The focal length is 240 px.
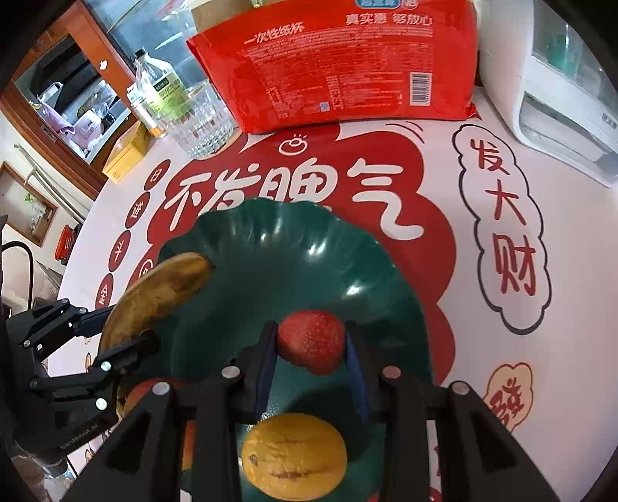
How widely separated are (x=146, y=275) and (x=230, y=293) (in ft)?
0.206

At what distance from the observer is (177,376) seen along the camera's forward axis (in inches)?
5.96

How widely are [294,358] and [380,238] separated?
0.103 metres

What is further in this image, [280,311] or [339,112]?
[339,112]

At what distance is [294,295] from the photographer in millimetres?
151

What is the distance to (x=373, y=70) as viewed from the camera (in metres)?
0.154

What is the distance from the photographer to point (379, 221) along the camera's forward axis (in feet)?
0.549

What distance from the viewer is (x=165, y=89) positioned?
0.835ft

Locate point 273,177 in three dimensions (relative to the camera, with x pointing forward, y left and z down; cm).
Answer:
(21.4, 3.5, -8.4)

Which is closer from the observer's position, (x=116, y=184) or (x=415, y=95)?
(x=415, y=95)

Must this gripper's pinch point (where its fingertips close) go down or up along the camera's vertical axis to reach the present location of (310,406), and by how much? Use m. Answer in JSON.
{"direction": "down", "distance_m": 0.047}

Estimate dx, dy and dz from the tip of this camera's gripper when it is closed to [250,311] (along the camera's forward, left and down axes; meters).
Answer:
(0.027, 0.042, -0.005)

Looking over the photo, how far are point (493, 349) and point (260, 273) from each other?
6.63 inches

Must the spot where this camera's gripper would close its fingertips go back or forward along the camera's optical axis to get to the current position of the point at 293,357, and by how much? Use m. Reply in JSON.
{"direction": "back", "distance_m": 0.025}

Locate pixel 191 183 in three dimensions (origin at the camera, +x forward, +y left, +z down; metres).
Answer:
(0.252, 0.145, -0.101)

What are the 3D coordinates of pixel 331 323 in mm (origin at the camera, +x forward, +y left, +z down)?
(106, -10, 27)

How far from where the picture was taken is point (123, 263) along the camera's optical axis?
0.776 ft

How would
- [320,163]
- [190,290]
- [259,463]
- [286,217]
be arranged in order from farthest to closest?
[320,163] > [286,217] > [190,290] > [259,463]

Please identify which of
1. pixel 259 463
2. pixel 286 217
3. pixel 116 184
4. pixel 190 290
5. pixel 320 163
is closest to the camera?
pixel 259 463

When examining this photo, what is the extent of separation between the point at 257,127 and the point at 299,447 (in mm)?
292

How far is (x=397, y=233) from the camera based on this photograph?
0.526 ft

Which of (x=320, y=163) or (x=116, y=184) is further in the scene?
(x=116, y=184)

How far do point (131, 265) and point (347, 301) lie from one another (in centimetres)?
25.9

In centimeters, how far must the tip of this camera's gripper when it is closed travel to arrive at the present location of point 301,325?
2.6

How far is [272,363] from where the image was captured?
99mm

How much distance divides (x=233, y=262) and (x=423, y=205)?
15.2 centimetres

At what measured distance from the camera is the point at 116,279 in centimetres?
23.0
